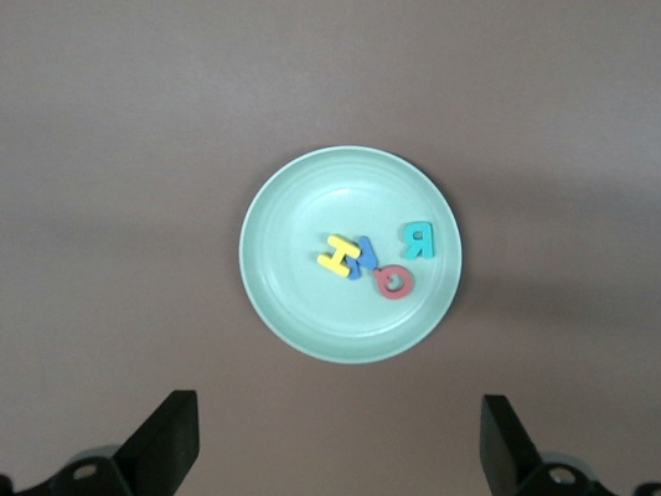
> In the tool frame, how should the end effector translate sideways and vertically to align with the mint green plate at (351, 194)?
Left: 8 mm; up: 77 mm
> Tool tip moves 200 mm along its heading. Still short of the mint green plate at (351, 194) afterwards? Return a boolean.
True
